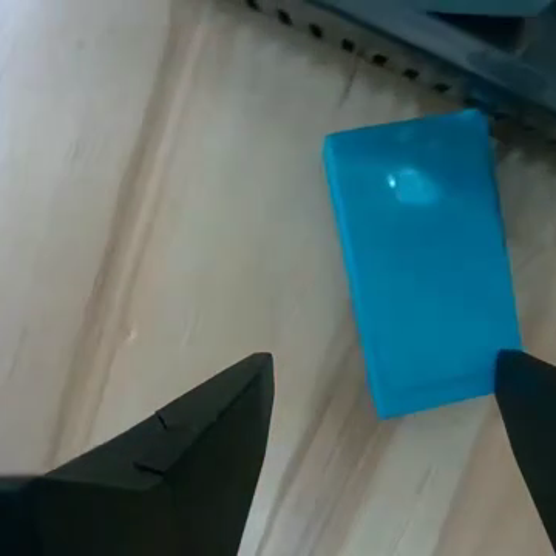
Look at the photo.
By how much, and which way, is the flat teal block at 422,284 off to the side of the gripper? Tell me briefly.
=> About 0.006 m to the right.
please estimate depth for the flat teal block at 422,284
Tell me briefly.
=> About 0.105 m from the camera.
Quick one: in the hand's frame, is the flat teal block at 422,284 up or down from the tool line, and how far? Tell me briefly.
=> Target offset 0.019 m up.
